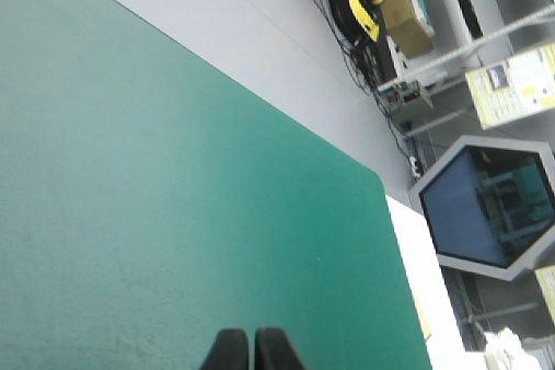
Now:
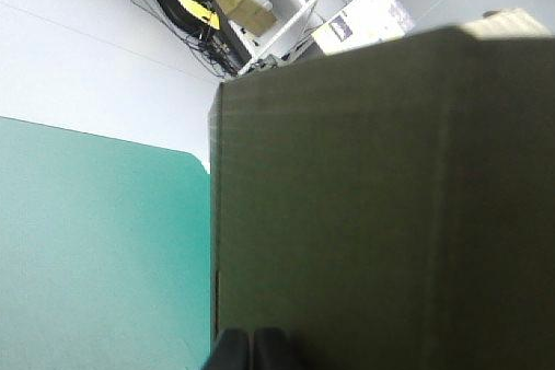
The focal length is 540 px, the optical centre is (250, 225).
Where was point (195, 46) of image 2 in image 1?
[347, 51]
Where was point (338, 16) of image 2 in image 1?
[499, 65]
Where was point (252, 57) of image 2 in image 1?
[396, 77]
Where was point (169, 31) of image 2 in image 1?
[329, 28]
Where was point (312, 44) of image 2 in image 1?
[461, 83]
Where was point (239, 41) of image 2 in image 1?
[389, 58]
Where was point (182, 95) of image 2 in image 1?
[322, 95]
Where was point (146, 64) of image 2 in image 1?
[300, 54]
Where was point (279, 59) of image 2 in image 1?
[423, 87]
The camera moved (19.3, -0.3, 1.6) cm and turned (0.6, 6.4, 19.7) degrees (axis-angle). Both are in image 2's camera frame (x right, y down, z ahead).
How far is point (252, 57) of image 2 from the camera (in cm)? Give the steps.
Match in image 1: (396, 77)
Lens distortion: small
With the camera's turn undone = (396, 77) rotated by (-0.6, -6.4, -19.7) degrees = (278, 56)
Disparity in x = 278 − 252 = 26 px
Pixels from centre = 278 − 250 = 28 px
Depth = (focal length × move right − pixels from centre × move ahead) ÷ disparity = (540 × 19.3 − 28 × 1.6) ÷ 26 = (10422 − 44.8) ÷ 26 = 10377.2 ÷ 26 = 399.1 cm
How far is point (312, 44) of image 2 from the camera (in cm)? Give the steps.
Match in image 1: (461, 83)
Lens distortion: small
With the camera's turn undone = (461, 83) rotated by (-0.6, -6.4, -19.7) degrees = (338, 43)
Disparity in x = 338 − 312 = 26 px
Pixels from centre = 338 − 250 = 88 px
Depth = (focal length × move right − pixels from centre × move ahead) ÷ disparity = (540 × 19.3 − 88 × 1.6) ÷ 26 = (10422 − 140.8) ÷ 26 = 10281.2 ÷ 26 = 395.4 cm
